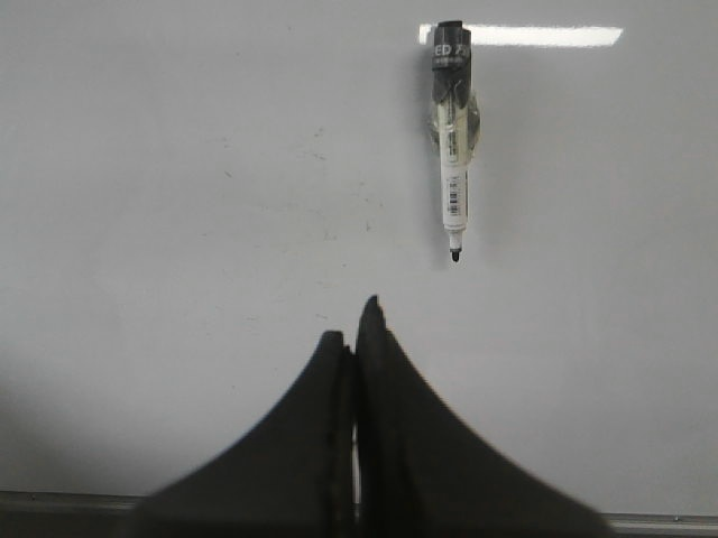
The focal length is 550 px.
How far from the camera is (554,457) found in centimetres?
40.2

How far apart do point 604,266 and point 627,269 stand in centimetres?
1.5

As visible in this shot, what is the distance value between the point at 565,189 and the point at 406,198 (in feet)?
0.316

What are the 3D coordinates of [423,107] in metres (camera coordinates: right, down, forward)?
(0.037, -0.080, 0.322)

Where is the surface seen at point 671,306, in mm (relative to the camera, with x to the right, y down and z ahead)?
(201, 40, 358)

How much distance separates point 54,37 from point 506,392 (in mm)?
361

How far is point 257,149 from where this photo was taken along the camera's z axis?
13.10 inches

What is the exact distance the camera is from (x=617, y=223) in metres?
0.341

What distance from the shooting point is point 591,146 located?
32.6 cm

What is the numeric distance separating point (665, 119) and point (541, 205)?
0.272 feet

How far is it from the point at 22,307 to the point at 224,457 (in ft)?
1.211

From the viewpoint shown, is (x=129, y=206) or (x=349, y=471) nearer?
(x=349, y=471)

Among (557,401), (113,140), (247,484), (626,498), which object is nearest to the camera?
(247,484)

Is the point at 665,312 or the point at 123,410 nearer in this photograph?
the point at 665,312

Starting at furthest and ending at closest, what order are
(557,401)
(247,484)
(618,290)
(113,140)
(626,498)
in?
(626,498) → (557,401) → (618,290) → (113,140) → (247,484)

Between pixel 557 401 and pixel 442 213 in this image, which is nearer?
pixel 442 213

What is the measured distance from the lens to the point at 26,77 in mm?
324

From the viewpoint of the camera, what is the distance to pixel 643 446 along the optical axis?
39.6 centimetres

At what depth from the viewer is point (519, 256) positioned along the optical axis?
351 millimetres

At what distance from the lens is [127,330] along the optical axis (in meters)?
0.378

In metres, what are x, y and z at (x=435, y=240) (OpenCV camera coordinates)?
(0.048, -0.002, 0.349)

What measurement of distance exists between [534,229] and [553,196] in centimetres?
2.3

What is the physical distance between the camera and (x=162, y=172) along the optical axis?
339 millimetres
